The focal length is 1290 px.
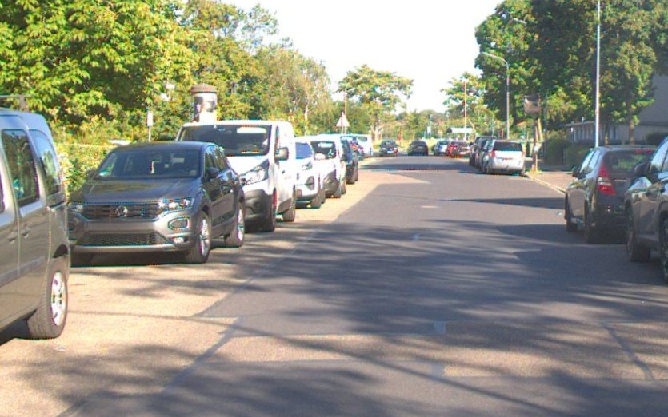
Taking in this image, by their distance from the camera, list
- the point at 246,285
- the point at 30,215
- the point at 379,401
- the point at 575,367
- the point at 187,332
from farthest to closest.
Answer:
the point at 246,285, the point at 187,332, the point at 30,215, the point at 575,367, the point at 379,401

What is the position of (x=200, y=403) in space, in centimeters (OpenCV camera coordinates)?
(-81, 114, 811)

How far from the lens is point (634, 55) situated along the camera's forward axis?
184ft

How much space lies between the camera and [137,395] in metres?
8.45

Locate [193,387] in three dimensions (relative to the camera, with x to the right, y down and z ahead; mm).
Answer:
(-905, 1111, 8621)

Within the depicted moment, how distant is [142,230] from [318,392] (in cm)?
865

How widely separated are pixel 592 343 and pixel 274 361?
250 cm

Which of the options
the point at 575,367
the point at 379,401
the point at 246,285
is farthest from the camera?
the point at 246,285

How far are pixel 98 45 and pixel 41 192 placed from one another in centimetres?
1794

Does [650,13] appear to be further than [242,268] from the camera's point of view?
Yes

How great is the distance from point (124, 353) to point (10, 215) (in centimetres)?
139

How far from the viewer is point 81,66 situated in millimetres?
28570

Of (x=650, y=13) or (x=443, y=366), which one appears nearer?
(x=443, y=366)

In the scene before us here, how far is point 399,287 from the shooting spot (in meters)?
14.2

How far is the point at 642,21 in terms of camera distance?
5599 centimetres

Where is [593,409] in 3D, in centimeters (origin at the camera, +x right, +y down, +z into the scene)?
(154, 114, 762)

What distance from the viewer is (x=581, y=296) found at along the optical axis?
13142 millimetres

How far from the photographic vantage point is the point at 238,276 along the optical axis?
52.1 ft

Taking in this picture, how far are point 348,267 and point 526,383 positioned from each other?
8.33 m

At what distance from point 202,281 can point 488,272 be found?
3438 mm

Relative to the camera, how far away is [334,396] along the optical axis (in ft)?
26.7

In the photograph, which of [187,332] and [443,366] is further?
[187,332]

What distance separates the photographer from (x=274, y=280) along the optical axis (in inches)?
604
